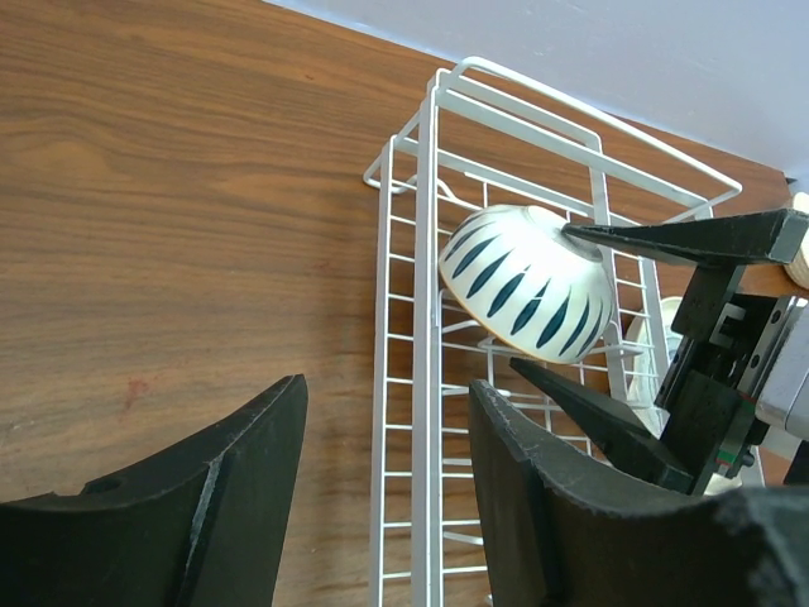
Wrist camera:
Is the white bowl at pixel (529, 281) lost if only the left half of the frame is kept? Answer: Yes
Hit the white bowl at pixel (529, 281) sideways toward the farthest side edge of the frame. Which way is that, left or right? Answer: Left
